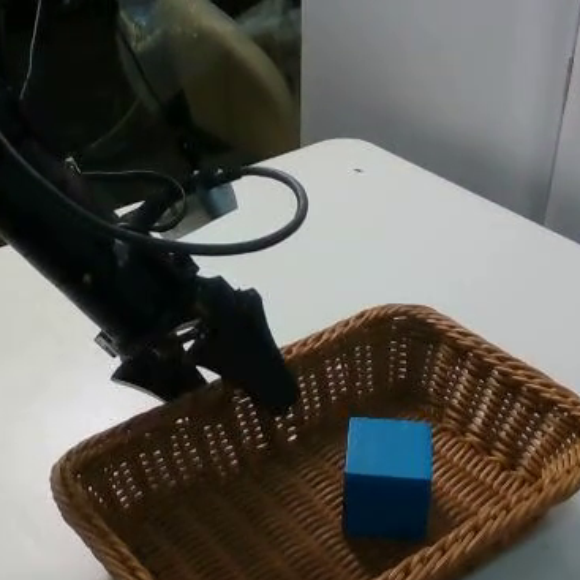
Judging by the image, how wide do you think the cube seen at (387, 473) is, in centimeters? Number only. 4.8
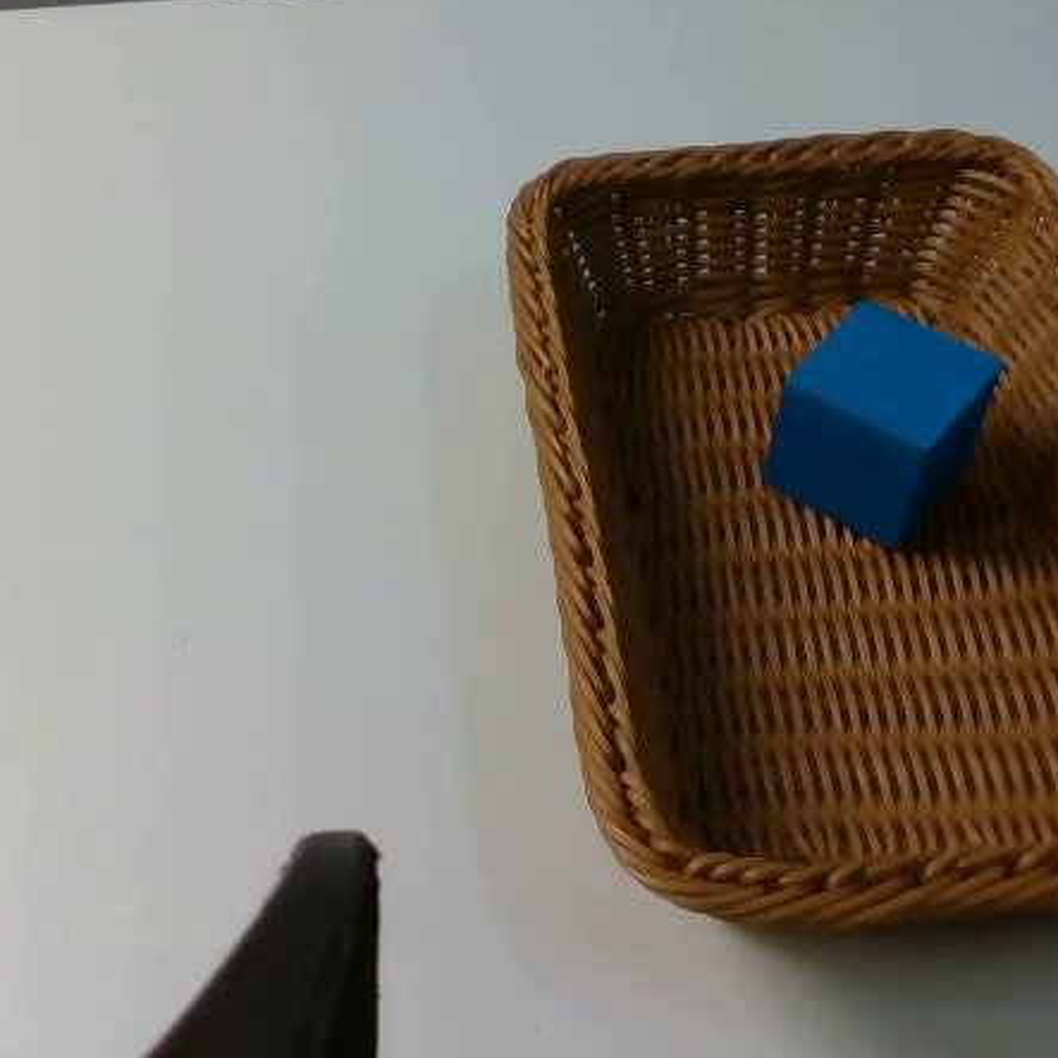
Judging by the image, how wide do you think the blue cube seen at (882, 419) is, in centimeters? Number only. 6.3
